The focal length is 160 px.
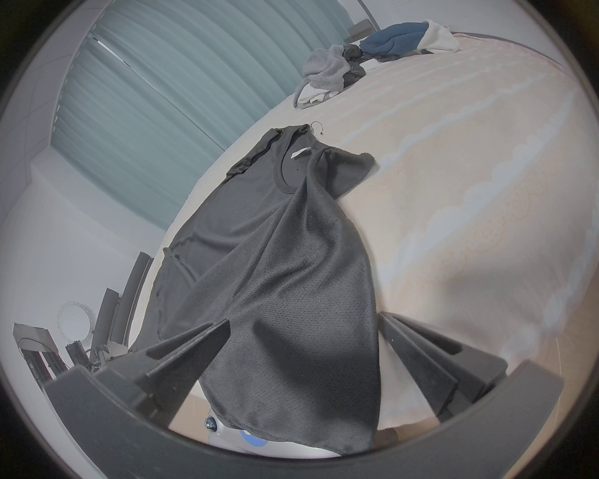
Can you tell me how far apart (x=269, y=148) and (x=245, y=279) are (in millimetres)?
282

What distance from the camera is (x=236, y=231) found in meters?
0.197

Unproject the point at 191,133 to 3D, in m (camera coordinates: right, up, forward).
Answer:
(-1.070, 1.046, 1.234)

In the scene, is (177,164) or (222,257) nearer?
(222,257)

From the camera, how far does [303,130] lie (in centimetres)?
24.6

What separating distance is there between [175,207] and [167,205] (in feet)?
0.385

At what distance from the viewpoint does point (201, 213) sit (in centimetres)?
39.0

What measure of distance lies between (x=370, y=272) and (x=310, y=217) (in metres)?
0.059

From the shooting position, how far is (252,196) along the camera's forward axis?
0.229 metres

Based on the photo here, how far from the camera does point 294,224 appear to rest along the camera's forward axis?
0.125 metres

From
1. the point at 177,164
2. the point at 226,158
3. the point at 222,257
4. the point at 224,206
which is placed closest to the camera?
the point at 222,257

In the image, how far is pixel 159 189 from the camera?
5.339ft

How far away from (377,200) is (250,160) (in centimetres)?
32.1

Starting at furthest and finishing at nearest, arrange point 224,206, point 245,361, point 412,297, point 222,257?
point 224,206
point 222,257
point 245,361
point 412,297

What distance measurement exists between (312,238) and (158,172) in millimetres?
2288

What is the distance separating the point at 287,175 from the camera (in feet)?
0.651

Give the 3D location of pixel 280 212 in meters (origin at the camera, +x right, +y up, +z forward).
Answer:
(-0.017, 0.024, 0.145)

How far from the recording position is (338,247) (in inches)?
3.84

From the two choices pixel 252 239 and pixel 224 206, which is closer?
pixel 252 239

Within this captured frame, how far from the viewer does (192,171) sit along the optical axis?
1568mm

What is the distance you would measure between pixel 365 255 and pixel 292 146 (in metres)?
0.224

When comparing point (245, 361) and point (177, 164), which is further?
point (177, 164)

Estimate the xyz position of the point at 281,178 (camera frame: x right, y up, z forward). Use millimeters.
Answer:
(-23, 79, 202)
